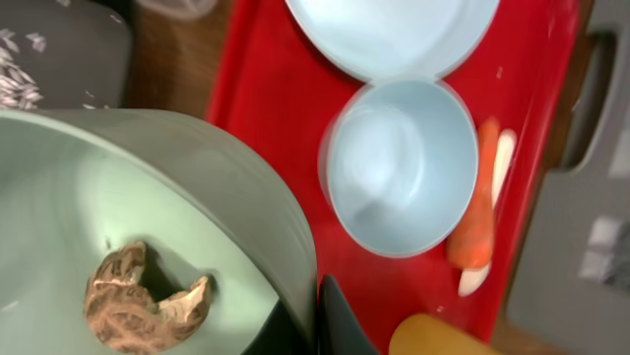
Is the point at 82,44 more remote from the camera than the point at 339,255?
Answer: No.
What depth does the camera see the point at 470,54 at? Use a full sentence.
Answer: From the viewpoint of this photo, the point at 470,54 is 27.8 cm away.
How much distance separates the camera from the point at 136,320? Use a full sentence.
Answer: In camera coordinates, the point at 136,320 has a depth of 11.1 cm.
The point at 544,131: more than 20 cm from the lens or not?
Answer: Yes.
From where the camera is, is the point at 429,296 the more distant one compared to the point at 30,258?
Answer: Yes.
I'd like to know the distance between the point at 82,44 and the point at 470,54. Use a full sentence.
Answer: As the crow flies, the point at 82,44 to the point at 470,54 is 28.7 cm.
